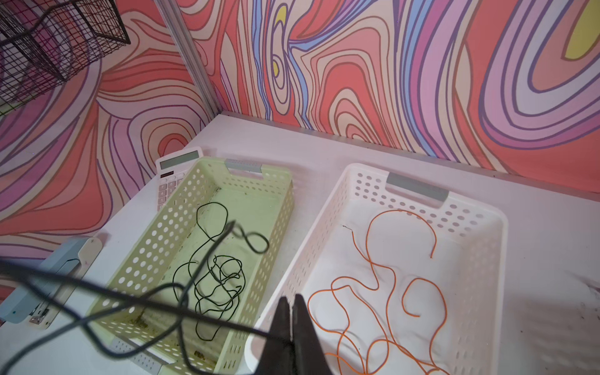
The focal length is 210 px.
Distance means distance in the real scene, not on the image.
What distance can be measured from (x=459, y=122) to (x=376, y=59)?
19.1cm

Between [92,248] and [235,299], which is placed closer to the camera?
[235,299]

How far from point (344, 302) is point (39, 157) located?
0.624 metres

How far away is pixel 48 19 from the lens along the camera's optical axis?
0.371 m

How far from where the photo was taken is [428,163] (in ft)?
1.414

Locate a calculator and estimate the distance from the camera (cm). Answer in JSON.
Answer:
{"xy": [177, 166], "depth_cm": 51.4}

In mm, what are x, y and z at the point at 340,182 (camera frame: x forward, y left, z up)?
(338, -84, 6)

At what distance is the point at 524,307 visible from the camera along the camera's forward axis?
0.272m

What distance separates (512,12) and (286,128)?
444mm

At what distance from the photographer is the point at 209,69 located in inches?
24.63

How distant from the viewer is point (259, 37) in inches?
18.96

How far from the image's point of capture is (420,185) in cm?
31.3

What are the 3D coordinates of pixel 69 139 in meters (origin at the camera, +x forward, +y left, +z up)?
(0.446, 0.465, 0.095)

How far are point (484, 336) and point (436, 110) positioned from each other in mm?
348

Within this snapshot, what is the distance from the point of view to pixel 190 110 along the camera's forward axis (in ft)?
2.151

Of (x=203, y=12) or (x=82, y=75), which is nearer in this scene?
(x=82, y=75)

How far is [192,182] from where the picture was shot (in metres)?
0.420

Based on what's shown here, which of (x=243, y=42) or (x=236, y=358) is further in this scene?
(x=243, y=42)
